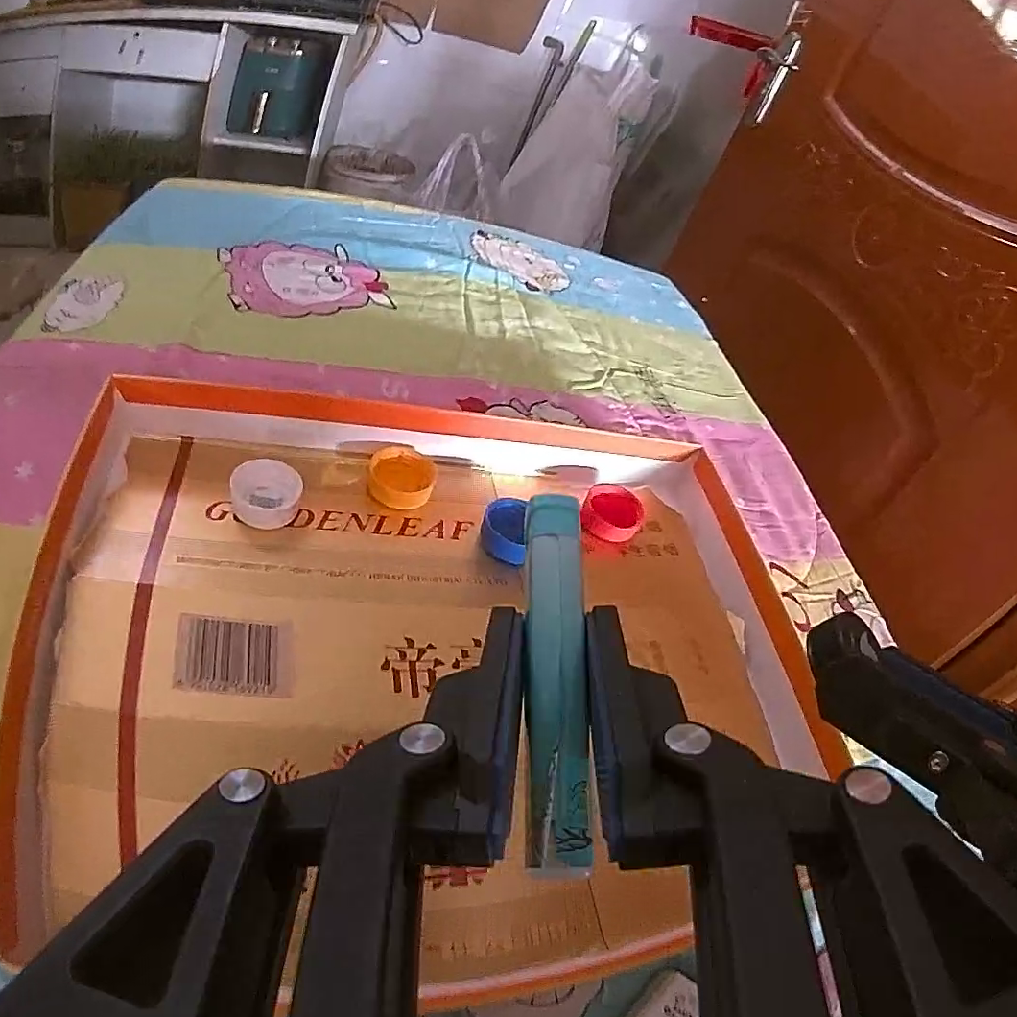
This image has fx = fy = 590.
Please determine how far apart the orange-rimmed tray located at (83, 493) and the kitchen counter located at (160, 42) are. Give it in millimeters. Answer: 1516 mm
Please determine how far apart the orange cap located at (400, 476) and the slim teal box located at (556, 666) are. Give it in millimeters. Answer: 164 mm
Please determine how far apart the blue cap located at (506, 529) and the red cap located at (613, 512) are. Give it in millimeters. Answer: 66 mm
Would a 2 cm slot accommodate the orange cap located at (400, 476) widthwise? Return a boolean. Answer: False
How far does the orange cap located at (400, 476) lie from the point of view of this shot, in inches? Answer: 9.9 in
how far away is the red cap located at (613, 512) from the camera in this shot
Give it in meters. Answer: 0.291 m
